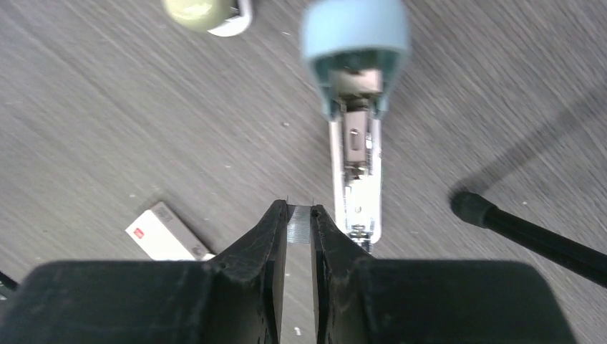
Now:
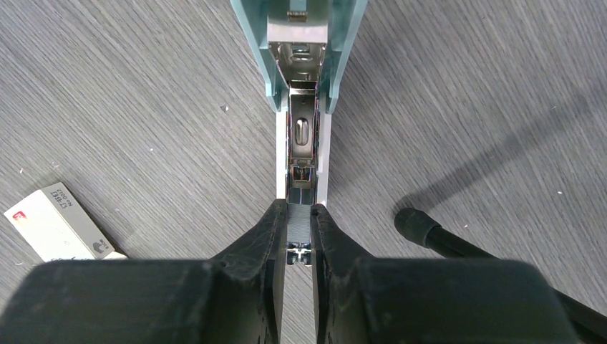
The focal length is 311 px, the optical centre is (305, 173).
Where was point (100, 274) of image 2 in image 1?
on the gripper
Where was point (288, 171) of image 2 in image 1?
[343, 172]
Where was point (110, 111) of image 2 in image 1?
[192, 139]
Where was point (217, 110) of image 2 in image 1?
[278, 127]
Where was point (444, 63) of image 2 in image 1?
[484, 52]
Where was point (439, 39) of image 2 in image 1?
[476, 31]
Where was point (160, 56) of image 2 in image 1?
[226, 88]
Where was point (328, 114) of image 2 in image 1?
[378, 119]
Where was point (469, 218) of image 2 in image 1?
[527, 195]
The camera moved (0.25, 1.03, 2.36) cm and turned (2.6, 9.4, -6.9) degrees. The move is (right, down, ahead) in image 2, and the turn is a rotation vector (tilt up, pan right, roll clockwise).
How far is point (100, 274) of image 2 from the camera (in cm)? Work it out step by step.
In image 1: it moves with the camera, so can't triangulate
Depth ≈ 3.3 cm
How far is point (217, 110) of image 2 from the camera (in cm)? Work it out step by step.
In image 1: (278, 127)
Lens distortion: small
Without the rotation = (278, 127) rotated by (-2.6, -9.4, 6.9) degrees = (231, 134)
Shift in y = 134 − 110 = 24 px
Pixels from centre = 134 − 173 = -39 px
Depth = (focal length × move down − pixels from centre × move ahead) ÷ shift = (311 × 1.03 − (-39) × 2.36) ÷ 24 = (320.33 − (-92.04)) ÷ 24 = 412.37 ÷ 24 = 17.2 cm
